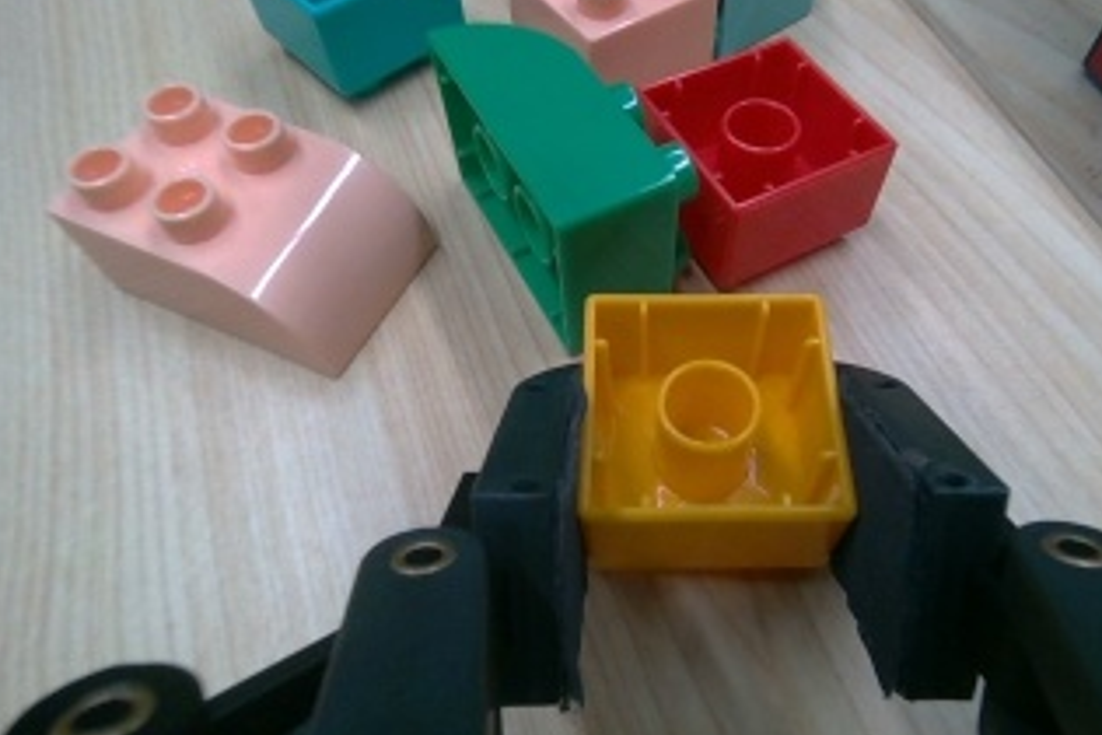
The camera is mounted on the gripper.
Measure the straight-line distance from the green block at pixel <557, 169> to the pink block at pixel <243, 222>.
Around 2.2 inches
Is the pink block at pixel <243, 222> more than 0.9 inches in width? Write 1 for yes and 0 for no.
1
